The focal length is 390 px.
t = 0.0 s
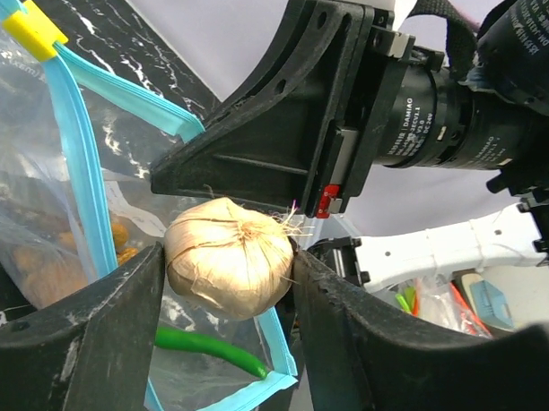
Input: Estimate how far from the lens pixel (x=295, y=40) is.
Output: Close to 7.4 inches.
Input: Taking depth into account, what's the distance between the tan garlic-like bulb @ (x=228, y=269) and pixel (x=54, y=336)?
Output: About 2.8 inches, straight-line.
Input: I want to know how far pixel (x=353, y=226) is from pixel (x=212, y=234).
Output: The distance is about 29.0 inches.
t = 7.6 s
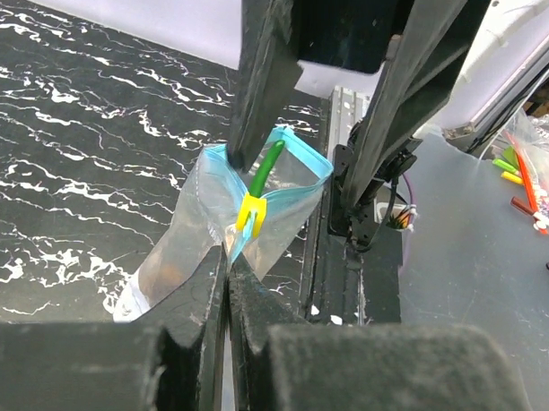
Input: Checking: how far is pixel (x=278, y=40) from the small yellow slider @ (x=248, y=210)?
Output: The distance is about 2.6 inches.
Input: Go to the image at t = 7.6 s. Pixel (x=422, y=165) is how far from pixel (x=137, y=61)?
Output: That's roughly 21.7 inches.
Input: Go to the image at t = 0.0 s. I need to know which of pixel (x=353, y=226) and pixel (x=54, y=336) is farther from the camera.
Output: My answer is pixel (x=353, y=226).
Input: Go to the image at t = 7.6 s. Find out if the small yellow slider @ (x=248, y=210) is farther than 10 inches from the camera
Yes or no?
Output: no
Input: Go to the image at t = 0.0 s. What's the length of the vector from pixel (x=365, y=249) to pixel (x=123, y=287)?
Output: Straight line: 16.8 inches.
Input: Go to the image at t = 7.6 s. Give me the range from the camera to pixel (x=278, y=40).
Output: 5.8 inches or so.
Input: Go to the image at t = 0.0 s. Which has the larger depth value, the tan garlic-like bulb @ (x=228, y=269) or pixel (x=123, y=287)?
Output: The tan garlic-like bulb @ (x=228, y=269) is further away.
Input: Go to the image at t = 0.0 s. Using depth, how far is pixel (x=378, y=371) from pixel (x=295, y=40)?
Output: I'd say 6.4 inches.
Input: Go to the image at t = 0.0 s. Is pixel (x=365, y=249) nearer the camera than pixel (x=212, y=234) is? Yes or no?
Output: no
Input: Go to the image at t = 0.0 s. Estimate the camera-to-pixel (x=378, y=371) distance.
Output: Estimated at 2.6 inches.
